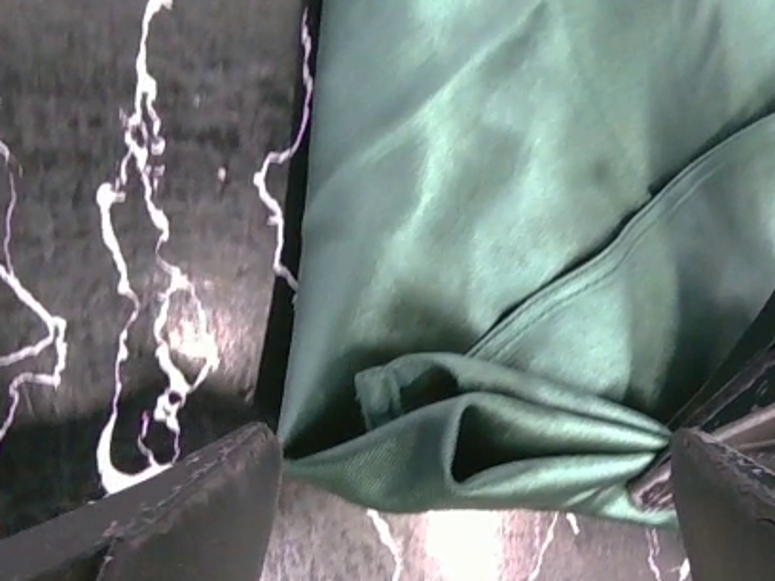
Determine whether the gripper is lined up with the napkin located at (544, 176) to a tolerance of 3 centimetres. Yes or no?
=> yes
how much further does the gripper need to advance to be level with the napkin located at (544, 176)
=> approximately 3.8 inches
